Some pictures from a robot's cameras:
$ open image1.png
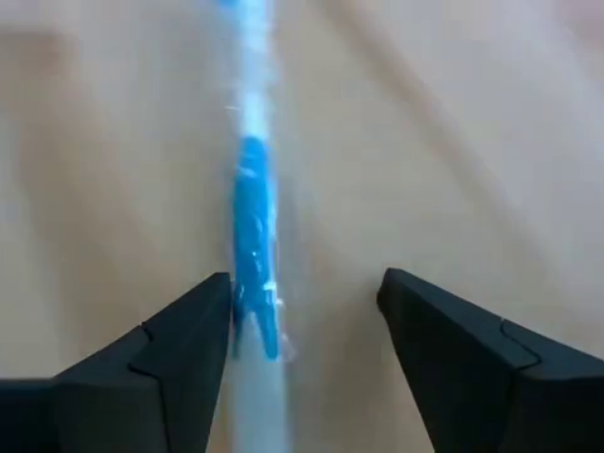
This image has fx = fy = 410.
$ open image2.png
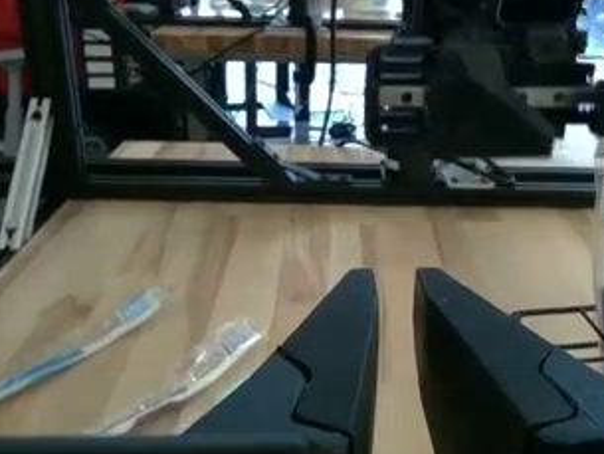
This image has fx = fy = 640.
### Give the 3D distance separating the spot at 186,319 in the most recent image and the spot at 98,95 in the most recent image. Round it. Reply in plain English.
That's roughly 56 in.

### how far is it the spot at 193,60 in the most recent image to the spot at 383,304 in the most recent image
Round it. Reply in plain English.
I get 49 in.

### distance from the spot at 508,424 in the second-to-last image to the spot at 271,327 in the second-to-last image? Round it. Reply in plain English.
Straight line: 2 in.

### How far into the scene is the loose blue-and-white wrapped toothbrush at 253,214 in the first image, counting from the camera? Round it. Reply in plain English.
It's about 4 in away.

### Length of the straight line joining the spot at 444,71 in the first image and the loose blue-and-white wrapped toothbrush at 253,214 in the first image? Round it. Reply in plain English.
Best guess: 2 in.

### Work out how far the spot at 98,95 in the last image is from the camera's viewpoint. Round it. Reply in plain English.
69 in from the camera.

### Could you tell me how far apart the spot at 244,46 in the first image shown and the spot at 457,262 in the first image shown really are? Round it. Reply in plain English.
roughly 3 in

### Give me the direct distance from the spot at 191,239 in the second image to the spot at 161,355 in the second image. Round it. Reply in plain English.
The distance is about 7 in.

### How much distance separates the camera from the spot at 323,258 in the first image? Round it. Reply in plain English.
4 in.

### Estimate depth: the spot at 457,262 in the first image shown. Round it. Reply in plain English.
4 in.

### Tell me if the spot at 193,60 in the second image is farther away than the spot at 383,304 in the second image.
Yes

